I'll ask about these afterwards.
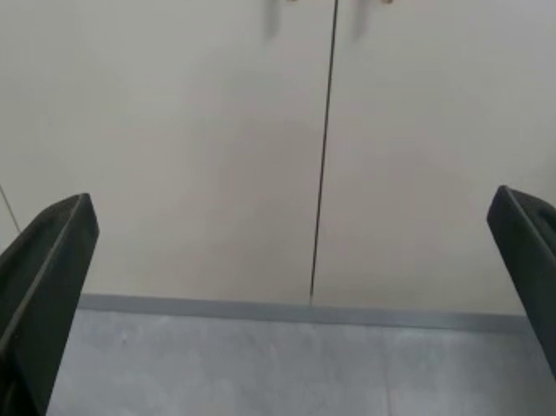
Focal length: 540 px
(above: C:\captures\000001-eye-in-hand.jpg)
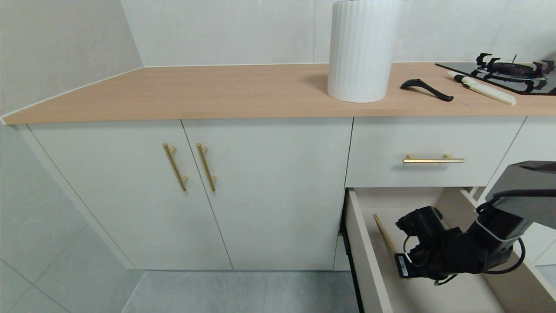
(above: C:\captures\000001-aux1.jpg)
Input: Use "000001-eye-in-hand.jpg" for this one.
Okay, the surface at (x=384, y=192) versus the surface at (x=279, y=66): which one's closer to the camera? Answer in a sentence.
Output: Measured from the camera, the closer of the surface at (x=384, y=192) and the surface at (x=279, y=66) is the surface at (x=279, y=66).
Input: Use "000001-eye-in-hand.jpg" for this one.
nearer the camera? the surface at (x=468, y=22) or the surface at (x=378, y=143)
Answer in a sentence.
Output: When the surface at (x=468, y=22) and the surface at (x=378, y=143) are compared by distance to the camera, the closer is the surface at (x=468, y=22).
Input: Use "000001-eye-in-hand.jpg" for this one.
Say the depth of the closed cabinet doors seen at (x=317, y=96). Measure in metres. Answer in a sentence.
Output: The depth at the closed cabinet doors seen at (x=317, y=96) is 0.532 m.
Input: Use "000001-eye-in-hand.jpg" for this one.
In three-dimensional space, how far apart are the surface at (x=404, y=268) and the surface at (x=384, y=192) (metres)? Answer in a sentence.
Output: From the surface at (x=404, y=268) to the surface at (x=384, y=192) it is 0.139 m.
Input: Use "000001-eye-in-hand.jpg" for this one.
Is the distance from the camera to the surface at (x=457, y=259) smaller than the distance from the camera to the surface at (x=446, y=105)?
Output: No.
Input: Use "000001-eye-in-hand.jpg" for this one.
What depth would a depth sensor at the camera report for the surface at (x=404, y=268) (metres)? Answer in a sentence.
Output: Measured from the camera, the surface at (x=404, y=268) is 0.707 m away.
